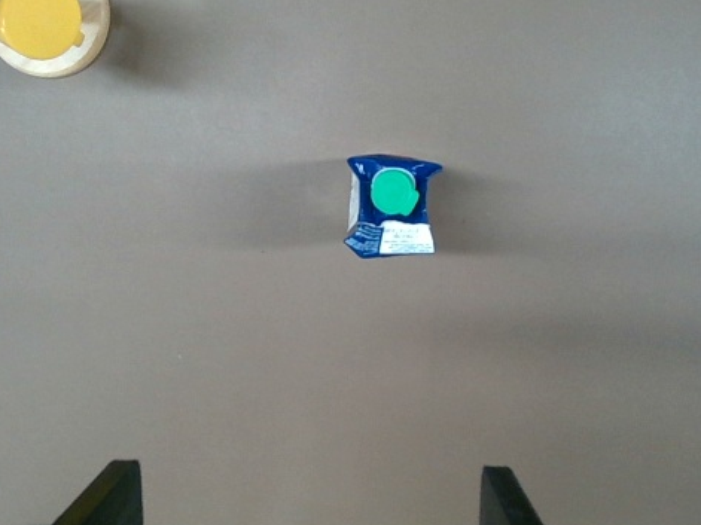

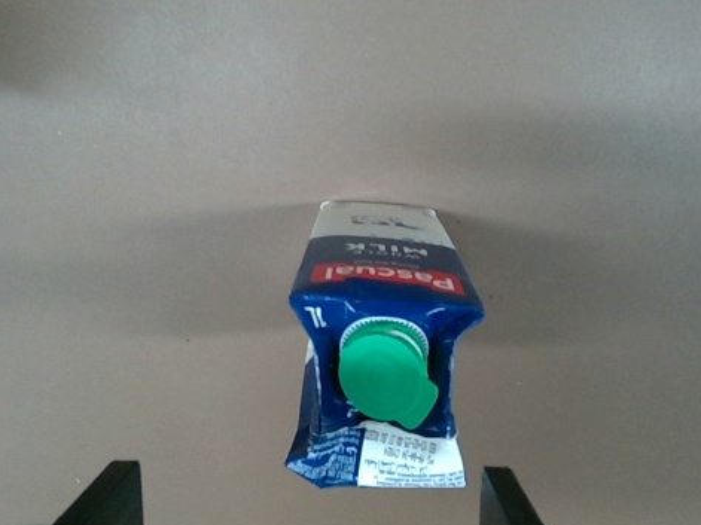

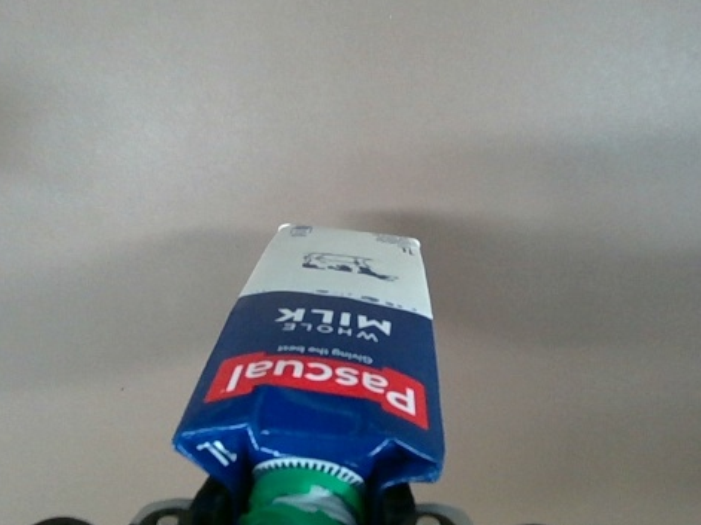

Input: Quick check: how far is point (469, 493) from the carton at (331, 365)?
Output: roughly 376 millimetres
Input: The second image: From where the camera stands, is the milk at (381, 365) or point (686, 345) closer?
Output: the milk at (381, 365)
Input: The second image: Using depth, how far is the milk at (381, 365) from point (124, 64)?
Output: roughly 278 millimetres
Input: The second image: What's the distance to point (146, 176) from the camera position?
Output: roughly 377 millimetres
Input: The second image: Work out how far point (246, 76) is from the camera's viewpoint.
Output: roughly 360 millimetres
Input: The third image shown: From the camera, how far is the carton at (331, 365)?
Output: roughly 153 millimetres
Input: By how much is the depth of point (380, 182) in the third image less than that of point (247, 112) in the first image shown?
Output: 177 millimetres
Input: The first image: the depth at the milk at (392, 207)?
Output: roughly 406 millimetres
